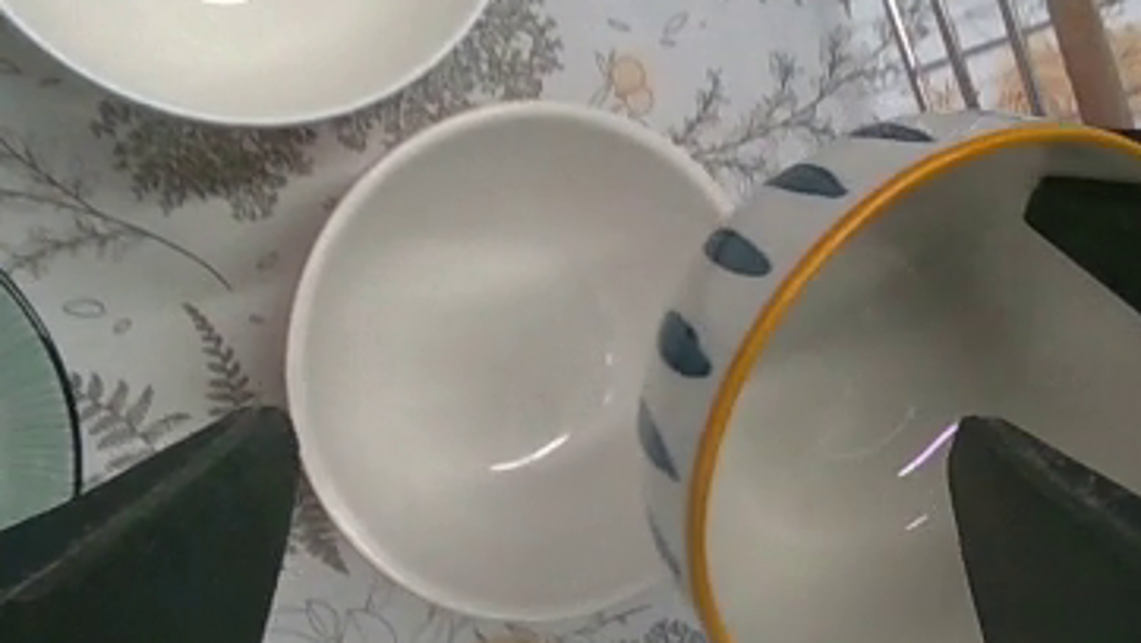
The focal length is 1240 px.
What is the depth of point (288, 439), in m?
0.153
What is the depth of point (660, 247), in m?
0.320
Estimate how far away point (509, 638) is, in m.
0.331
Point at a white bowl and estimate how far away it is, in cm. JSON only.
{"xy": [483, 345], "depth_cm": 32.9}
